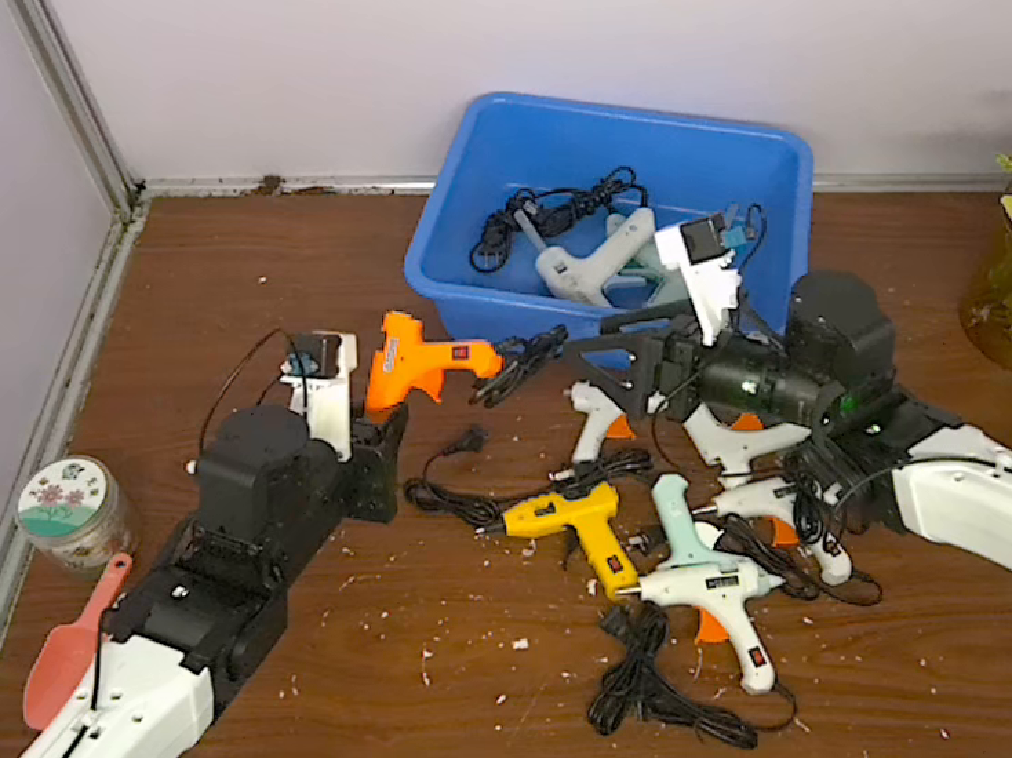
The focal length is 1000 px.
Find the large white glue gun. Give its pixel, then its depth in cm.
(588, 277), 111.0 cm
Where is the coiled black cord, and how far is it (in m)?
(640, 626), 0.870 m
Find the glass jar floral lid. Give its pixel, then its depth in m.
(72, 507), 0.881 m
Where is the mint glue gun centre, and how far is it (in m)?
(685, 545), 0.913 m
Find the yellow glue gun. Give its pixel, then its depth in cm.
(590, 510), 94.1 cm
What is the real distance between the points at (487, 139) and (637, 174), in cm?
18.7
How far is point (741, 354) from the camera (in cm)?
72.4
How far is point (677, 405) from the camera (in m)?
0.717
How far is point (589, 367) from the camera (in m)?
0.740
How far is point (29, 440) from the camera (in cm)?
108.4
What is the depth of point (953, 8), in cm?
106.9
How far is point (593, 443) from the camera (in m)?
0.991
